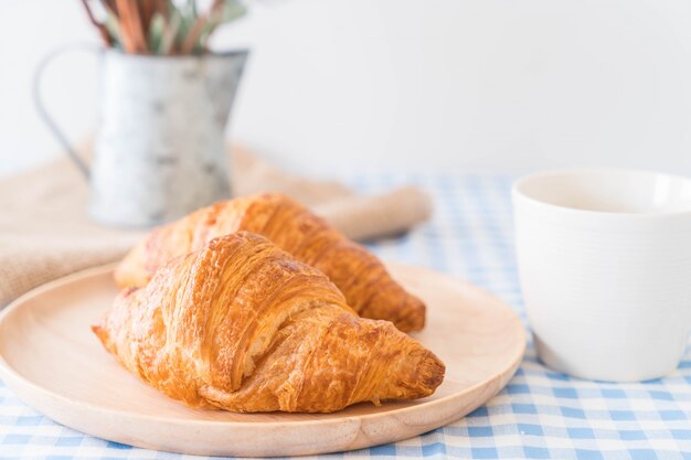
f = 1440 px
how long is the pitcher handle
(Unit: inches) 3.3 inches
The butter croissant at (258, 334) length in inches? 5.6 inches
5 inches wide hole, the butter croissant at (258, 334) pass or not
Reply YES or NO. YES
Find the depth of the pitcher handle. (Unit: inches) 35.7 inches
Ranking the butter croissant at (258, 334) and the galvanized metal vase by distance from the camera, which comes out farther? The galvanized metal vase
